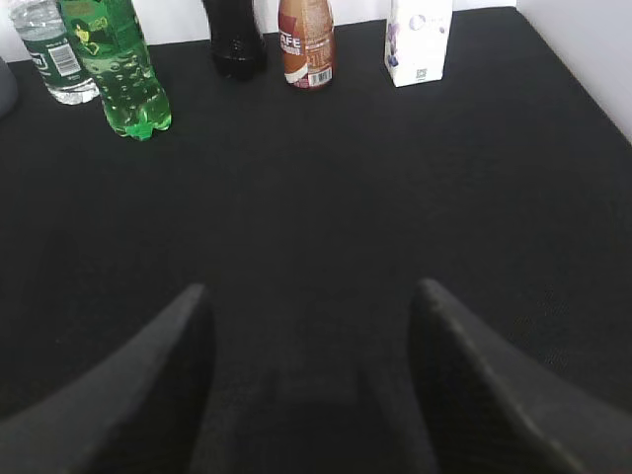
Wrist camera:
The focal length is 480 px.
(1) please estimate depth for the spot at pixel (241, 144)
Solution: roughly 18.0 inches
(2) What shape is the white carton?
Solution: It is a rectangular box shape.
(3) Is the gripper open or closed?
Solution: It's open.
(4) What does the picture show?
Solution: A row of bottles and a white carton stands along the far edge of a black surface, with two blurry dark gripper fingers in the foreground.
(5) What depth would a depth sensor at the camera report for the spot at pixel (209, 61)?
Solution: roughly 21.7 inches
